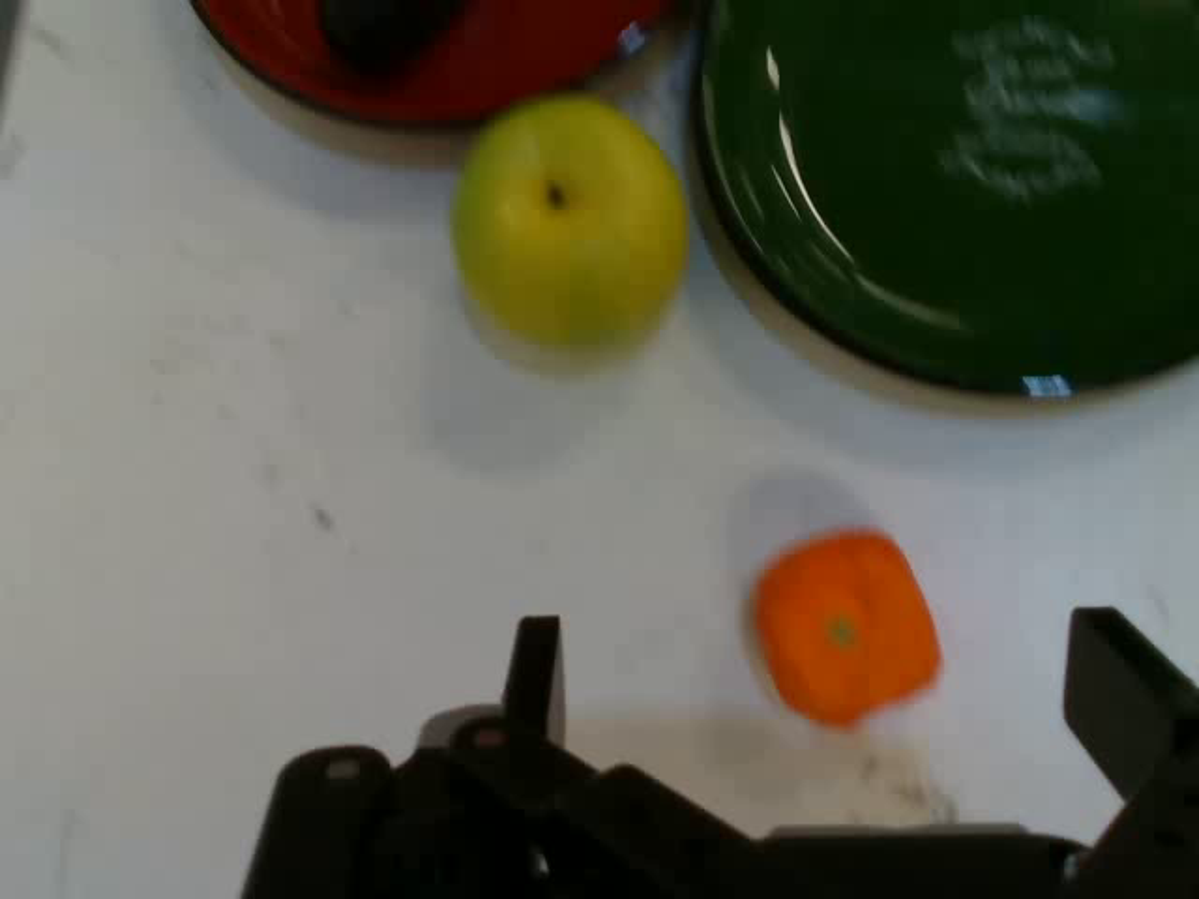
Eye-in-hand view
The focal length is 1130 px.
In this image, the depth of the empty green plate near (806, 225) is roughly 40.8 cm.
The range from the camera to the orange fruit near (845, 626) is 37.1 cm.
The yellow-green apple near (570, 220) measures 7.9 cm across.
